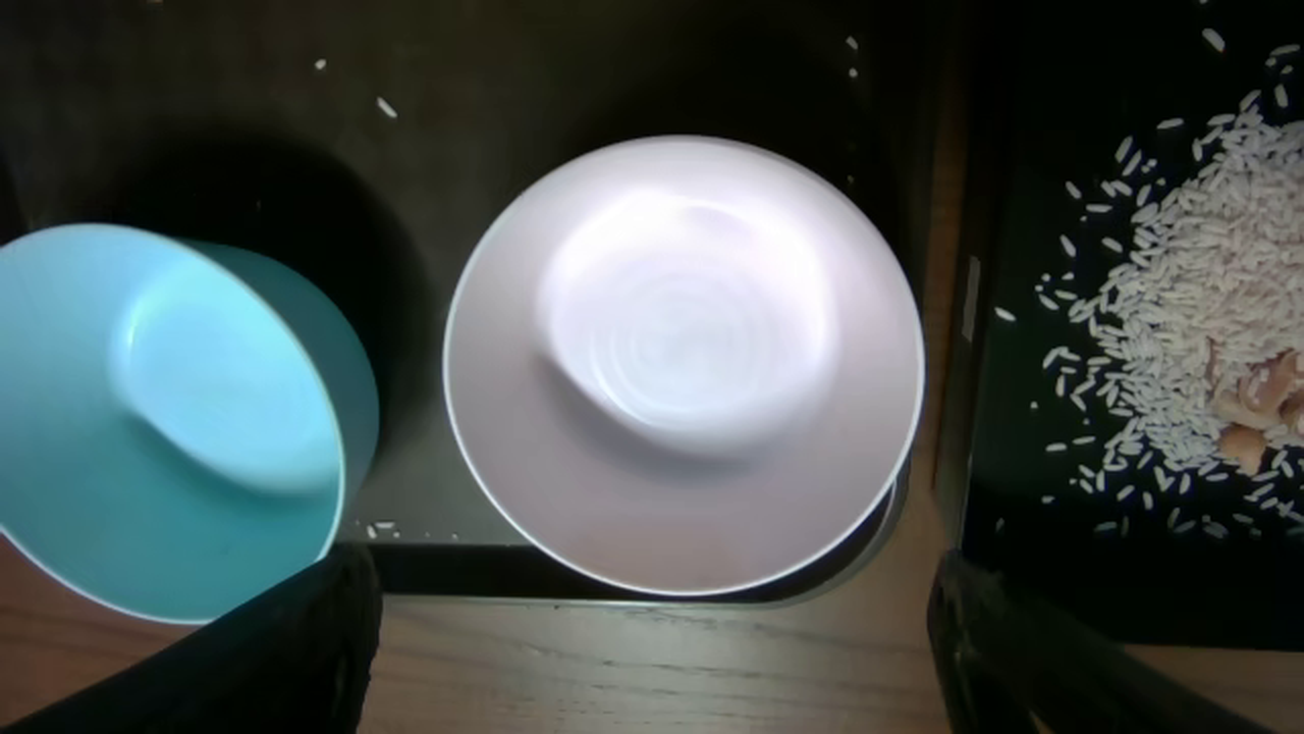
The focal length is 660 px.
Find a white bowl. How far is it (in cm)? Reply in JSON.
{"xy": [685, 343], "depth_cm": 20.8}
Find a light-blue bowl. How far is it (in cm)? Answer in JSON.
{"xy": [192, 410], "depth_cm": 22.9}
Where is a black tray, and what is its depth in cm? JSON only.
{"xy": [1103, 68], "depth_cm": 17.8}
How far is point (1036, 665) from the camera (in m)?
0.071
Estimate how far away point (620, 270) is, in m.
0.202
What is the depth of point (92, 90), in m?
0.203
